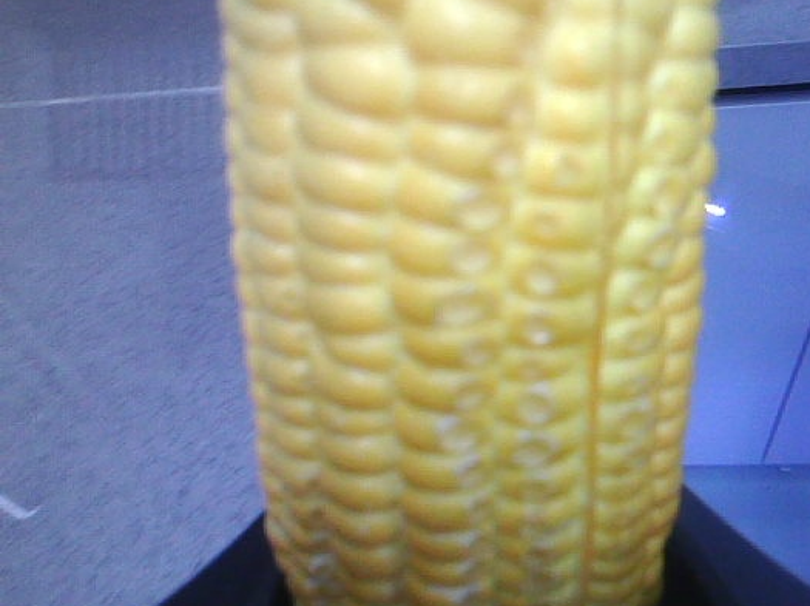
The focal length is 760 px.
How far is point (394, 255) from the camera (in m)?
0.07
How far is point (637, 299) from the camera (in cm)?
7.7
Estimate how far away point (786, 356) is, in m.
1.00
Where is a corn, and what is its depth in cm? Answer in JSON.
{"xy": [471, 170], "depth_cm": 6.7}
